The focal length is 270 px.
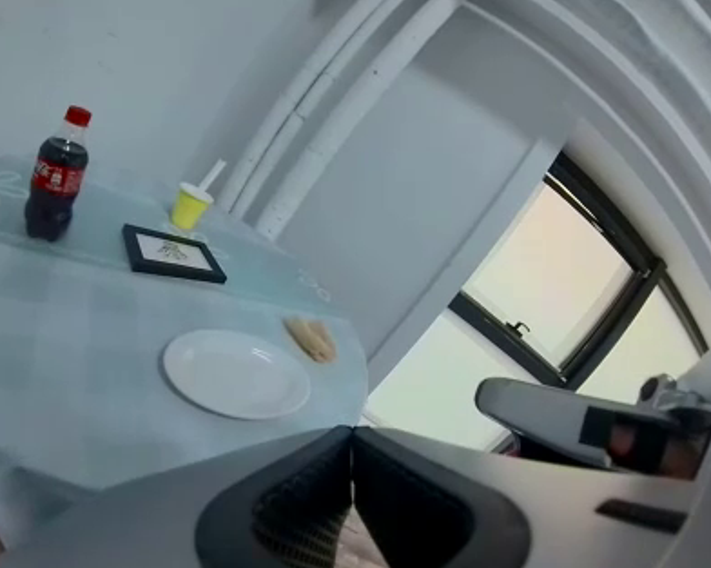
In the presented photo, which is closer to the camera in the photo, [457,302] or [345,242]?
[345,242]

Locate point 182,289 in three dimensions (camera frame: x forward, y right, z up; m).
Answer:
(0.347, -0.245, -0.006)

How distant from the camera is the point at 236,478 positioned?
0.213 ft

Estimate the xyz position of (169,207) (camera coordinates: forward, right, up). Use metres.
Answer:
(0.533, -0.415, 0.176)

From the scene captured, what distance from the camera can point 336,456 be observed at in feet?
0.30

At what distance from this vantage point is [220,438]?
0.21 metres

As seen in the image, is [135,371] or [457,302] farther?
[457,302]

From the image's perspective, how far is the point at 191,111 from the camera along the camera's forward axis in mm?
761

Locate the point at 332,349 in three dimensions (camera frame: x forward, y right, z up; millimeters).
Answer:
(444, -37, -108)

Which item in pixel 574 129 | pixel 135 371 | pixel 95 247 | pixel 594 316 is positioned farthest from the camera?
pixel 594 316

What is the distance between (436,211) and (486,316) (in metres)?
0.63

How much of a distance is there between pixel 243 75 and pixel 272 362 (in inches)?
41.83

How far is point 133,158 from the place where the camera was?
673 millimetres

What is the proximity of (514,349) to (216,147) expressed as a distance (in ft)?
5.36

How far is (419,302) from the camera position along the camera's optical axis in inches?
40.15

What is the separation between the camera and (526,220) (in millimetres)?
1226

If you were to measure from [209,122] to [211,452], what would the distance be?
1.09 meters

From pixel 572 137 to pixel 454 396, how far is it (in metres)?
1.36

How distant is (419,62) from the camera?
0.86 m

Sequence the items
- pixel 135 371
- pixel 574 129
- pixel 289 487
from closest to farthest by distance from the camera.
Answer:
pixel 289 487
pixel 135 371
pixel 574 129

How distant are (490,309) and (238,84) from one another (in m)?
1.50

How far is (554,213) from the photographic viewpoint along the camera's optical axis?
1.20 m

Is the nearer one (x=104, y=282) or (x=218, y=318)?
(x=104, y=282)
